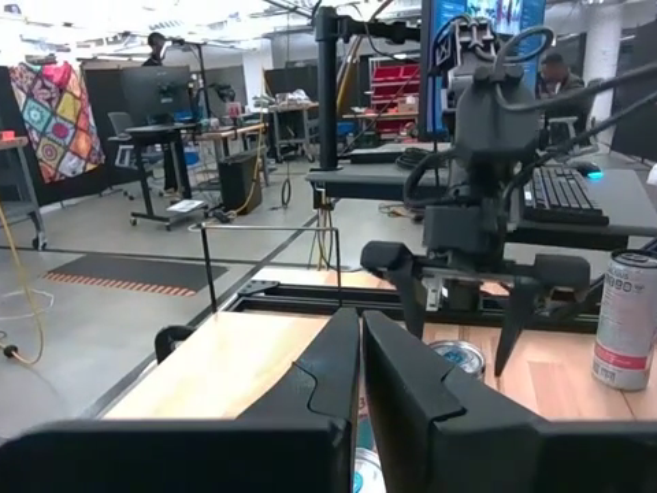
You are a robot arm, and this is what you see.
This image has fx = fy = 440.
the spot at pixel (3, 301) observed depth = 290 centimeters.
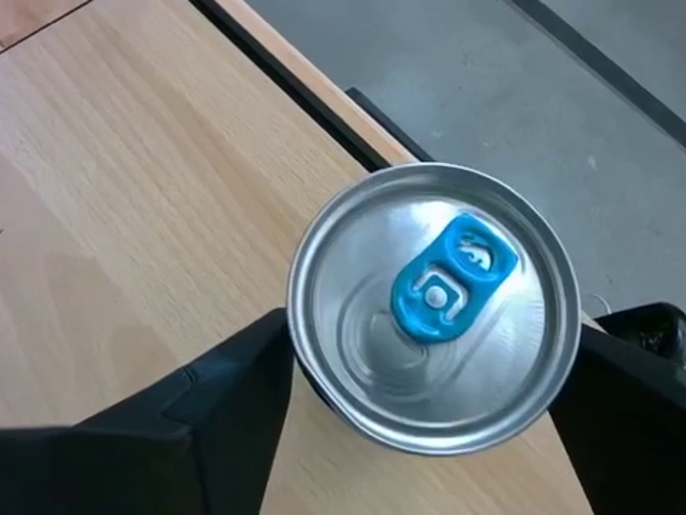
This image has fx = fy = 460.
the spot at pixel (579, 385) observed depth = 8 centimeters.
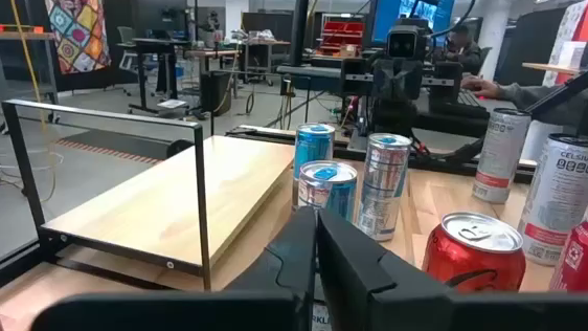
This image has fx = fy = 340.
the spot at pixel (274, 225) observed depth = 47 centimeters.
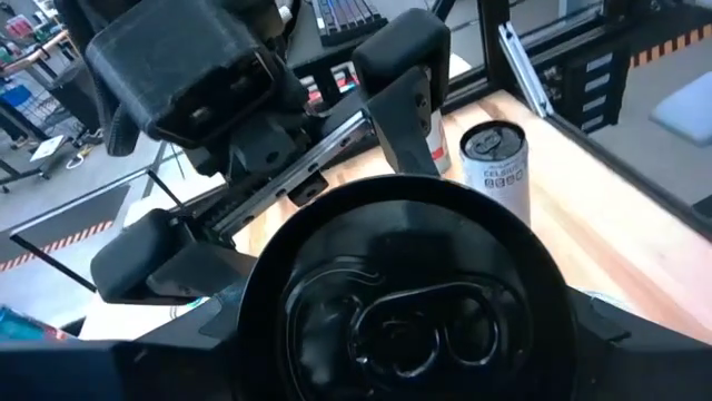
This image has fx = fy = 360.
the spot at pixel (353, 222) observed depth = 8 centimeters.
